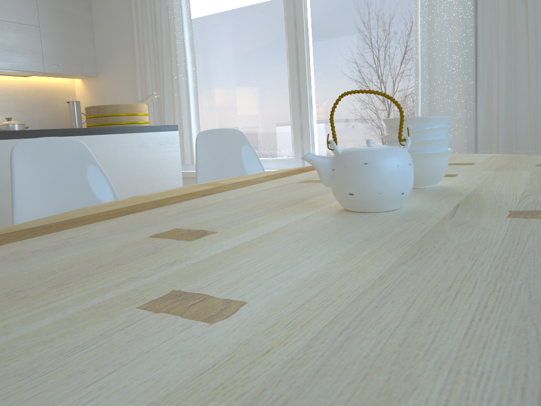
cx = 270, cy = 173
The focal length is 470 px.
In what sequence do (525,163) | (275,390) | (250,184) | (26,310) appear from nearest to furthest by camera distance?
(275,390), (26,310), (250,184), (525,163)

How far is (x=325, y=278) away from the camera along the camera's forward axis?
467 millimetres

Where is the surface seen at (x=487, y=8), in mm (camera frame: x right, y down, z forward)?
(1332, -1011, 2872)

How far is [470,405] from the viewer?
9.7 inches

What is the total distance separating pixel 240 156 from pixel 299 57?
69.9 inches

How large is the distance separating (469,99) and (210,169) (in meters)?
1.80

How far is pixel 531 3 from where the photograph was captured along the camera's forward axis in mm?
2740

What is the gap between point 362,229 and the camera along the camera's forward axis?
2.22 ft

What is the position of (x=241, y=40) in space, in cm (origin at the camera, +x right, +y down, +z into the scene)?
(-25, -114, 402)

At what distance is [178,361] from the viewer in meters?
0.31

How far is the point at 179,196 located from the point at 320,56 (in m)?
2.73

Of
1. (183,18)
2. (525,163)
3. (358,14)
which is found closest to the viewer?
(525,163)

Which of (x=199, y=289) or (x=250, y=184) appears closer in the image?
(x=199, y=289)

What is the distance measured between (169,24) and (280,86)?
1.21 m

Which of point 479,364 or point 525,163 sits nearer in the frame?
point 479,364

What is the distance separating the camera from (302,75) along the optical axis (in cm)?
372

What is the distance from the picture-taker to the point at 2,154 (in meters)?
2.07

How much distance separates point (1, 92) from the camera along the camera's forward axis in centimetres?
442

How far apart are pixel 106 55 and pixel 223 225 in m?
4.51

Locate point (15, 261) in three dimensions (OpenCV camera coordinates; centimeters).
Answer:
(-33, 12, 61)

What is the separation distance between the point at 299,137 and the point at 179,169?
1.15 m

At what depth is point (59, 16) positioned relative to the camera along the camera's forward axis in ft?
14.8

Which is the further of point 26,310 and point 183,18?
point 183,18
